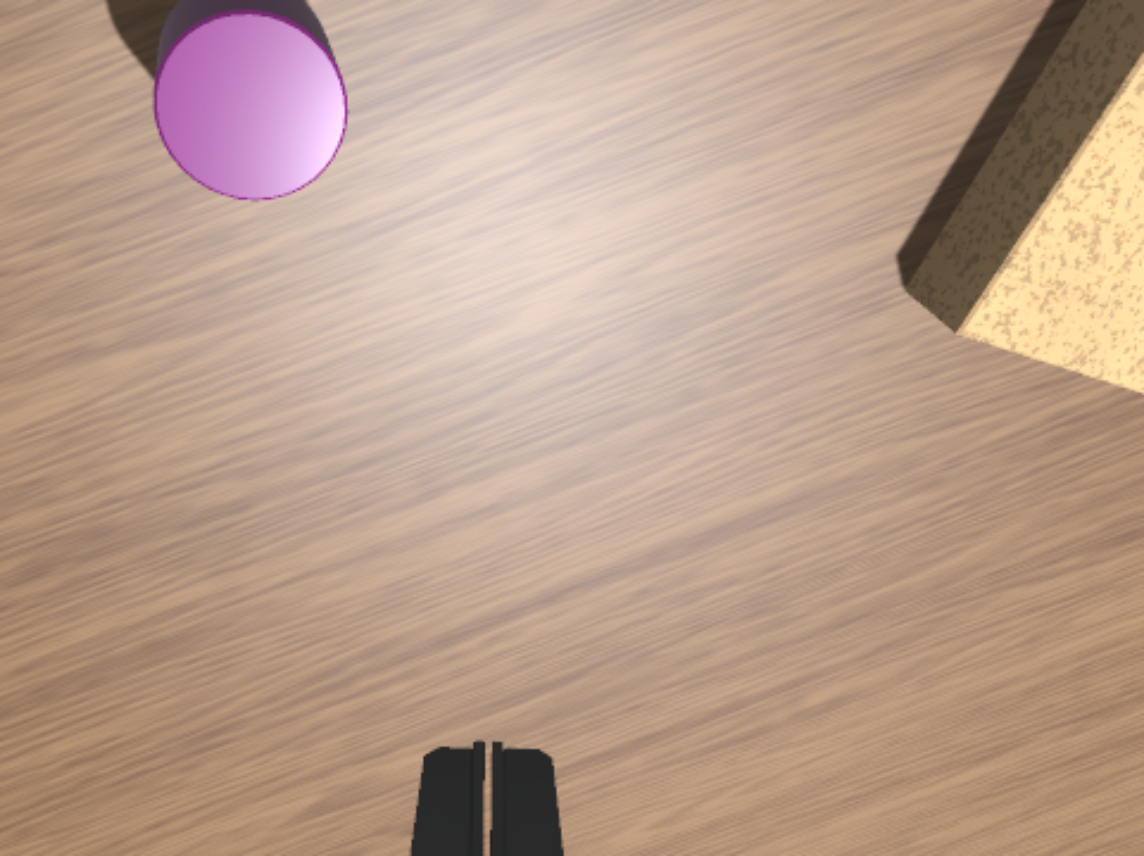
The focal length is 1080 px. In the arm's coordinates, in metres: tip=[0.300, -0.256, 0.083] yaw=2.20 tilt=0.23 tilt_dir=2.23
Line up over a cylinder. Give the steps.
Cylinder: at (248, 89)
Where the gripper would land: (340, 223)
Error right in the image ≈ -0.014 m
Error up in the image ≈ 0.036 m
Image right, in the arm's axes = (cos(yaw), sin(yaw)) = (cos(2.20), sin(2.20)) = (-0.589, 0.808)
Image up, in the arm's axes = (-sin(yaw), cos(yaw)) = (-0.808, -0.589)
Move = error right × image right + error up × image up = -0.014 × (-0.589, 0.808) + 0.036 × (-0.808, -0.589) = (-0.021, -0.033) m
New position = tip + move = (0.300, -0.256) + (-0.021, -0.033) = (0.279, -0.289) m
Length of the move = √((-0.021)² + (-0.033)²) = 0.039 m
Already lined up (within 0.02 m)? 0.039 ≥ 0.02, so no
